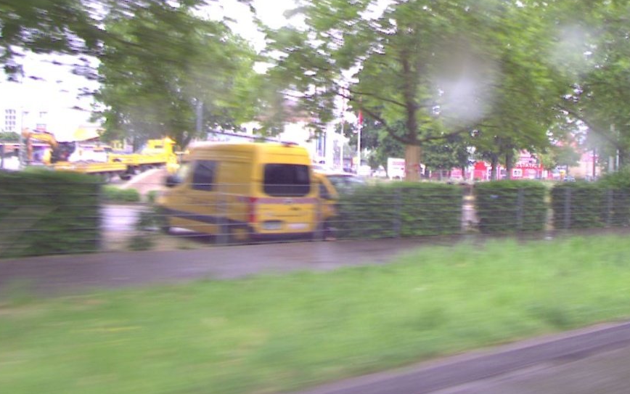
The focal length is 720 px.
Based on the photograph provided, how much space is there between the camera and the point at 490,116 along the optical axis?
25188 mm

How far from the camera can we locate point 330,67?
2089 cm

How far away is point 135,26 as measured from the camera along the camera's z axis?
16913 mm

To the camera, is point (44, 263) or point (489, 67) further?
point (489, 67)

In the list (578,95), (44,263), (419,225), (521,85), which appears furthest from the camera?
(578,95)

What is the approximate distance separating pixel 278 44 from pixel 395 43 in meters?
3.75

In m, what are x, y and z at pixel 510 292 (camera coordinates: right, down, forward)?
(2.08, 0.97, 7.60)

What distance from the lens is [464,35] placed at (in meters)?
18.4

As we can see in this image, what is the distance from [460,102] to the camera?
80.4ft

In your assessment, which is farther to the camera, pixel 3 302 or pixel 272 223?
pixel 272 223

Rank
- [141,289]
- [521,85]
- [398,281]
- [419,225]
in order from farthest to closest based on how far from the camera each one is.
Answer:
[521,85]
[419,225]
[398,281]
[141,289]

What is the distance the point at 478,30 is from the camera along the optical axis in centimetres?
1783

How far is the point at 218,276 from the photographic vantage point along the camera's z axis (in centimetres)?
1023

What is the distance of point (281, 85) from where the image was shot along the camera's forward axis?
871 inches

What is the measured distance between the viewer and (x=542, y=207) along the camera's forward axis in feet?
71.3

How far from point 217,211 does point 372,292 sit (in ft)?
32.2

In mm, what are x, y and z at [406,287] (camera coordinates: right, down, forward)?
(1179, 1121, 9247)

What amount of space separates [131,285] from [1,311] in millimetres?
1877

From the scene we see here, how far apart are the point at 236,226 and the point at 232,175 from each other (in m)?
1.23

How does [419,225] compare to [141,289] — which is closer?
[141,289]

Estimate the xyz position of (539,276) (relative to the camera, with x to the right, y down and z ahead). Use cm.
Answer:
(313, 106, 992)

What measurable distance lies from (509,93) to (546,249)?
470 inches

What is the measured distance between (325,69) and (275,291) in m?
14.0
